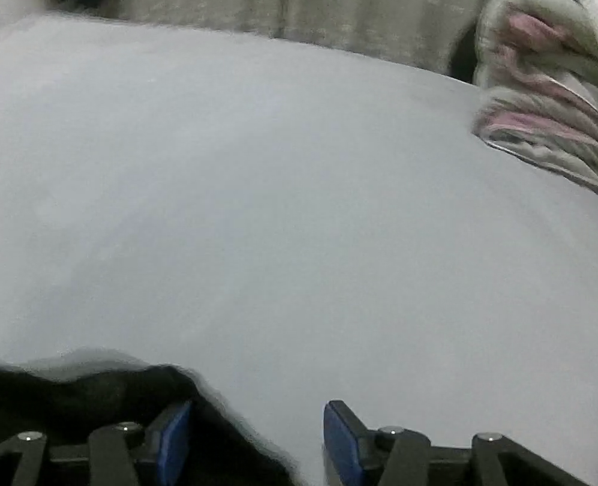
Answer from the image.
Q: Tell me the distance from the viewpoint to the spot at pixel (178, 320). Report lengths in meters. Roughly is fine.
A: 0.20 m
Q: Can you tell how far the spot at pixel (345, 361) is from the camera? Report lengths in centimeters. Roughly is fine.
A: 19 cm
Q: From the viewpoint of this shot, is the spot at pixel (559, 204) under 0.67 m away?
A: yes
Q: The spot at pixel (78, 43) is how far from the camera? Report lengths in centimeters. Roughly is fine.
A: 82 cm
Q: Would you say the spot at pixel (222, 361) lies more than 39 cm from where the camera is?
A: no
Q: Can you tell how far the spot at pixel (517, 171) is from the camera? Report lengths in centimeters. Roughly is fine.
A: 51 cm
